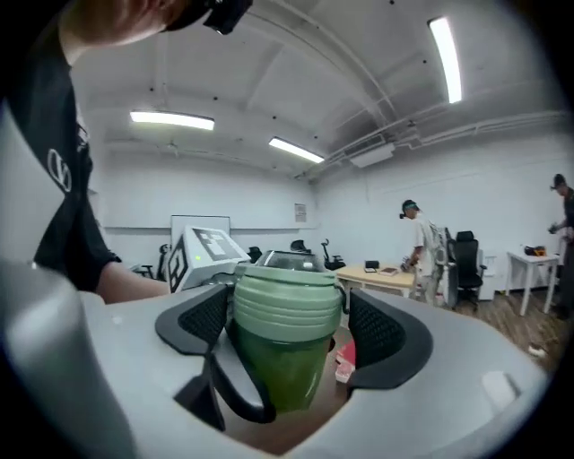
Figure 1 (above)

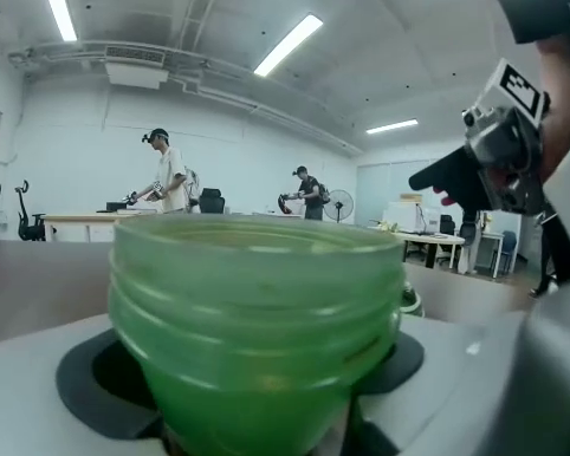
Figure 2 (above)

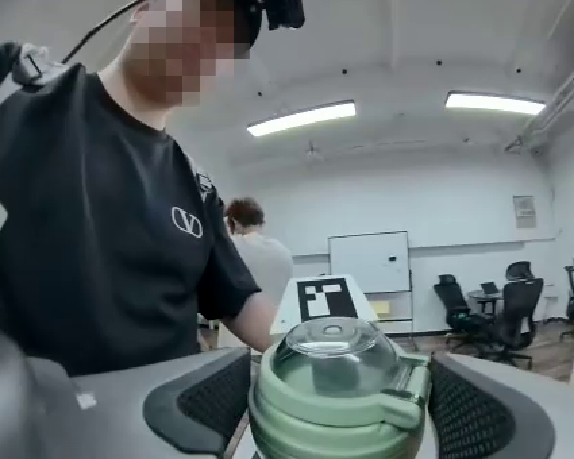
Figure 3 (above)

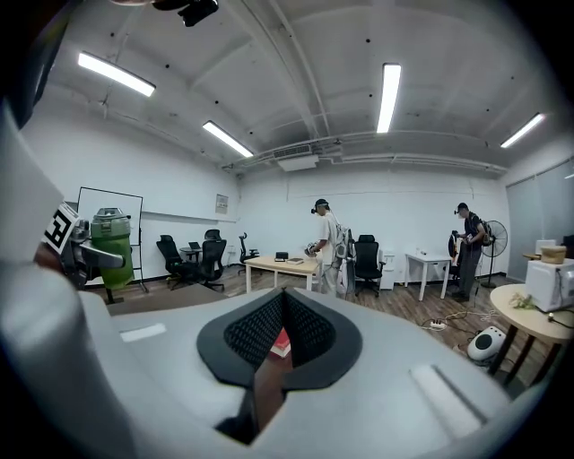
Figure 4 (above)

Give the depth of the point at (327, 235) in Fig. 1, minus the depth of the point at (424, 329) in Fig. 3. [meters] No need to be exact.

1.8 m.

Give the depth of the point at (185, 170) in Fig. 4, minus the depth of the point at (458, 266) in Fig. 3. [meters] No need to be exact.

0.4 m.

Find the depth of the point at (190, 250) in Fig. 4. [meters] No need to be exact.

2.6 m.

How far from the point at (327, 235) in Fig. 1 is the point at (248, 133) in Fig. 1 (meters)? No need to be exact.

3.5 m.

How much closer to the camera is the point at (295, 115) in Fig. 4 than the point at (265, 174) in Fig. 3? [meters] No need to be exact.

1.7 m.

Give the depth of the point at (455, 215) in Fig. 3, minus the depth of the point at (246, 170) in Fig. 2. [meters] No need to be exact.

-1.0 m.

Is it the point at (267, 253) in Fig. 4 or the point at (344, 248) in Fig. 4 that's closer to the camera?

The point at (344, 248) in Fig. 4.

